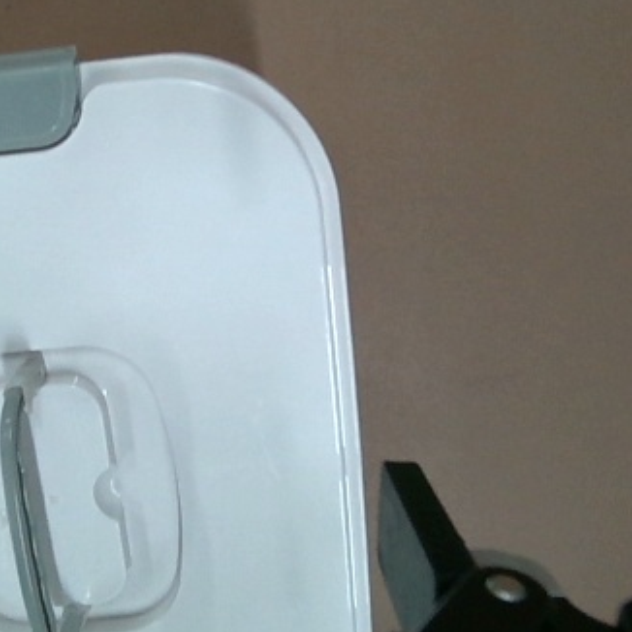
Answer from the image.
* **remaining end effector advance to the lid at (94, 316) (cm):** 11.6
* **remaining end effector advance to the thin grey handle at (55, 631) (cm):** 12.2
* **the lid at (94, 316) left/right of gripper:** left
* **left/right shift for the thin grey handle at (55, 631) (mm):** left by 50
